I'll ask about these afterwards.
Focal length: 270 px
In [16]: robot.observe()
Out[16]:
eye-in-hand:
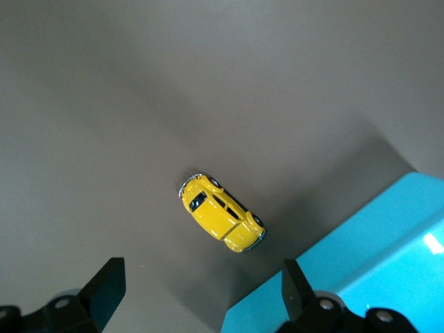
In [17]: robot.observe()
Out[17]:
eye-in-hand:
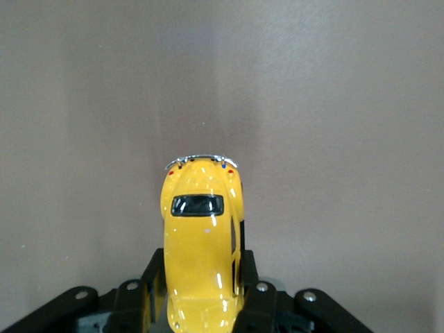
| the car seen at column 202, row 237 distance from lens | 13 cm |
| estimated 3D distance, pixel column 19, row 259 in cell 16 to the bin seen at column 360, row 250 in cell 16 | 46 cm |
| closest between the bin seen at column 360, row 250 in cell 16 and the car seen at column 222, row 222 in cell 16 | The bin |
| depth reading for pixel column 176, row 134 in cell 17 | 19 cm |
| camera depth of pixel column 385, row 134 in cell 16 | 29 cm |
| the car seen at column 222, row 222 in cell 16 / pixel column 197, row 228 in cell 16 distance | 6 cm |
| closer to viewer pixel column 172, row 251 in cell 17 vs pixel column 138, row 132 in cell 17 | Pixel column 172, row 251 in cell 17 |
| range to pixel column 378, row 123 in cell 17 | 19 cm |
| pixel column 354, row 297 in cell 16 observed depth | 35 cm |
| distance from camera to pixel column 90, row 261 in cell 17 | 21 cm |
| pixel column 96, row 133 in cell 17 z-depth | 19 cm |
